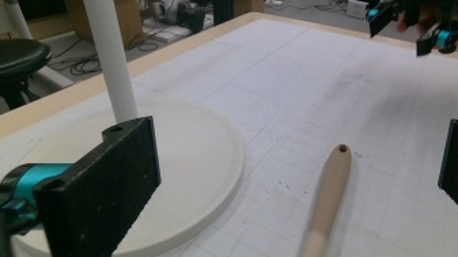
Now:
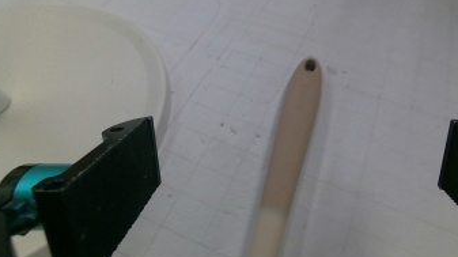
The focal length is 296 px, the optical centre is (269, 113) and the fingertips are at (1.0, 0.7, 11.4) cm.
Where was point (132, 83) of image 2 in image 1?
[221, 151]
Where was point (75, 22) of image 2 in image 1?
[184, 110]
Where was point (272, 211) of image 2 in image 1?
[317, 233]
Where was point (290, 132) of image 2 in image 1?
[328, 189]
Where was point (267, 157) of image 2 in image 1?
[312, 205]
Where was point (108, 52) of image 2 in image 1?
[205, 130]
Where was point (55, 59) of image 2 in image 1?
[170, 132]
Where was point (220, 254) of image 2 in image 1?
out of view
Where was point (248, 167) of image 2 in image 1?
[298, 211]
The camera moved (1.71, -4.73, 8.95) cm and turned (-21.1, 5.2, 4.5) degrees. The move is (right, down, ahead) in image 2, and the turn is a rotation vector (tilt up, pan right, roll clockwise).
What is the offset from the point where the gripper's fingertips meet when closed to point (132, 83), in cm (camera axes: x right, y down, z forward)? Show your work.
In image 1: (221, 151)
Lens distortion: small
With the camera's turn undone = (221, 151) rotated by (21.1, -5.2, -4.5) degrees = (190, 45)
Disparity in x = 190 − 132 = 58 px
Pixels from centre = 190 − 269 = -79 px
Depth = (focal length × move right − pixels from centre × move ahead) / disparity = (296 × 1.71 − (-79) × 8.95) / 58 = (506.16 − (-707.05)) / 58 = 1213.21 / 58 = 20.9 cm
Right of the camera = (x − centre x) × depth / focal length = (132 − 269) × 20.9 / 296 = -9.7 cm
Down from the camera = (y − centre y) × depth / focal length = (83 − 113) × 20.9 / 296 = -2.1 cm
Offset = (right, down, depth) − fingertips = (-9.7, -2.1, 20.9) − (1.0, 0.7, 11.4) = (-10.7, -2.8, 9.5) cm
Would closing now pinch that exact spot? no
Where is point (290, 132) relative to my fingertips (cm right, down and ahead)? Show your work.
In image 1: (328, 189)
Lens distortion: small
With the camera's turn undone = (328, 189) rotated by (21.1, -5.2, -4.5) degrees = (301, 74)
Disparity in y = 74 − 132 = -58 px
Pixels from centre = 74 − 113 = -39 px
Depth = (focal length × move down − pixels from centre × move ahead) / disparity = (296 × (-4.73) − (-39) × 8.95) / (-58) = (-1400.08 − (-349.05)) / (-58) = -1051.03 / (-58) = 18.1 cm
Right of the camera = (x − centre x) × depth / focal length = (290 − 269) × 18.1 / 296 = 1.3 cm
Down from the camera = (y − centre y) × depth / focal length = (132 − 113) × 18.1 / 296 = 1.2 cm
Offset = (right, down, depth) − fingertips = (1.3, 1.2, 18.1) − (1.0, 0.7, 11.4) = (0.3, 0.5, 6.7) cm
Would closing now pinch that exact spot? no
